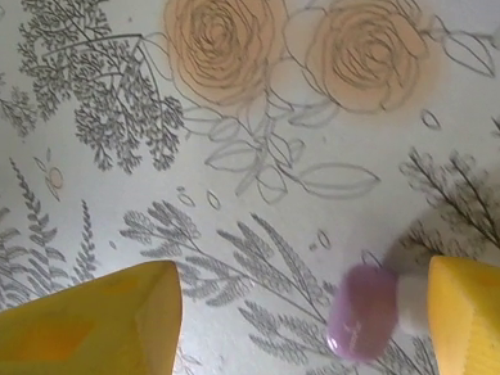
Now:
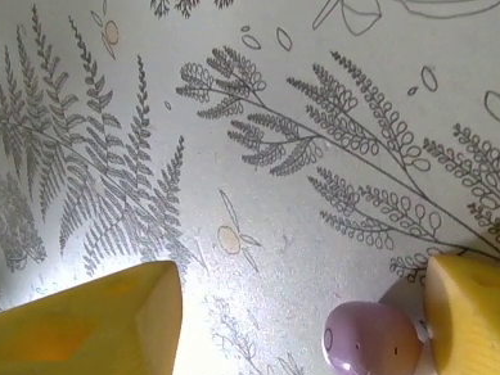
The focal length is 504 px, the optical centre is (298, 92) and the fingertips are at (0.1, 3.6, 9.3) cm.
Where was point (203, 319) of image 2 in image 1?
out of view
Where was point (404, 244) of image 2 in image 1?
[315, 360]
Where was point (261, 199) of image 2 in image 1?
[199, 325]
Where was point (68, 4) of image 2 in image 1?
[10, 148]
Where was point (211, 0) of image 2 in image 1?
[150, 163]
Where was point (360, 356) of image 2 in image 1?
out of view
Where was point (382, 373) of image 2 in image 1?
out of view
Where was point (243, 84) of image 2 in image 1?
[180, 232]
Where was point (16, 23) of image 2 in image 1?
out of view
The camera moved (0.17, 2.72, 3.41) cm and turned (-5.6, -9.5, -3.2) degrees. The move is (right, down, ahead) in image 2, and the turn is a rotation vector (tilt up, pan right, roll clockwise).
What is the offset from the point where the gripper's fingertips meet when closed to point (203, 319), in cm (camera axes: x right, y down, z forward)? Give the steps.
Match in image 1: out of view, so can't triangulate
Estimated depth ~ 14.7 cm
Right of the camera = (x - centre x) * depth / focal length = (203 - 298) * 14.7 / 504 = -2.8 cm
Down from the camera = (y - centre y) * depth / focal length = (319 - 92) * 14.7 / 504 = 6.6 cm
From the fingertips = (right, down, depth) - fingertips = (-2.8, 6.6, 14.7) - (0.1, 3.6, 9.3) = (-2.9, 3.0, 5.4) cm
Between the fingers? no
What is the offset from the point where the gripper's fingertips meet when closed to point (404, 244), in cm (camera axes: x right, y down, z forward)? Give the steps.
Match in image 1: (315, 360)
Lens distortion: small
Corrected for the turn = (315, 360) rotated by (5.6, 9.5, 3.2) degrees = (384, 306)
Parallax in y = 306 - 244 = 62 px
Pixels from centre = 306 - 92 = 214 px
Depth = (focal length * move down - pixels from centre * move ahead) / parallax = (504 * 2.72 - 214 * 3.41) / 62 = (1370.88 - 729.74) / 62 = 641.14 / 62 = 10.3 cm
Right of the camera = (x - centre x) * depth / focal length = (404 - 298) * 10.3 / 504 = 2.2 cm
Down from the camera = (y - centre y) * depth / focal length = (244 - 92) * 10.3 / 504 = 3.1 cm
From the fingertips = (right, down, depth) - fingertips = (2.2, 3.1, 10.3) - (0.1, 3.6, 9.3) = (2.1, -0.5, 1.0) cm
Between the fingers? maybe
